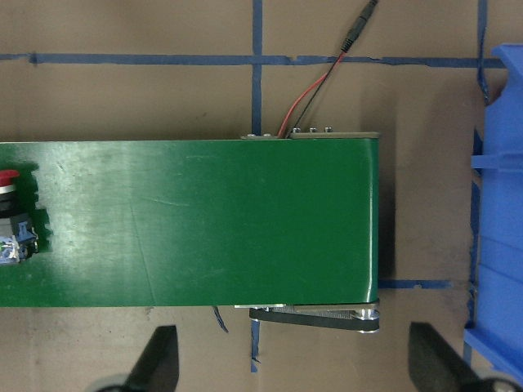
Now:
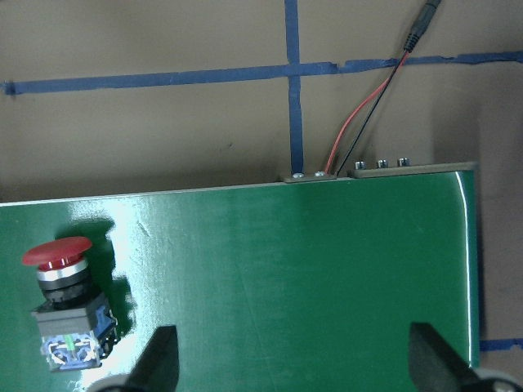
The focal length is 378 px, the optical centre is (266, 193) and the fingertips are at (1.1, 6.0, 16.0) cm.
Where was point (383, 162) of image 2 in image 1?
[314, 129]
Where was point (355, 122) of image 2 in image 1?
[302, 104]
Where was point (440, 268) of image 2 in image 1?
[351, 212]
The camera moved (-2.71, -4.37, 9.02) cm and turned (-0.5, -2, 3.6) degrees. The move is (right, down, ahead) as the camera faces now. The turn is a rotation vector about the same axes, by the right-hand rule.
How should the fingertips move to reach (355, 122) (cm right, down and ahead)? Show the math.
Same point in image 1: (302, 104)
Lens distortion: small
With the camera's turn undone = (302, 104) rotated by (0.5, 2, -3.6) degrees = (310, 98)
Parallax in x = 310 − 355 = -45 px
Pixels from centre = 310 − 266 = 44 px
Depth = (focal length × move right − pixels from centre × move ahead) / parallax = (378 × (-2.71) − 44 × 9.02) / (-45) = (-1024.38 − 396.88) / (-45) = -1421.26 / (-45) = 31.6 cm
Right of the camera = (x − centre x) × depth / focal length = (355 − 266) × 31.6 / 378 = 7.4 cm
Down from the camera = (y − centre y) × depth / focal length = (122 − 193) × 31.6 / 378 = -5.9 cm
From the fingertips = (right, down, depth) − fingertips = (7.4, -5.9, 31.6) − (1.1, 6.0, 16.0) = (6.3, -11.9, 15.6) cm
If I closed now, would that point be between the fingertips? no
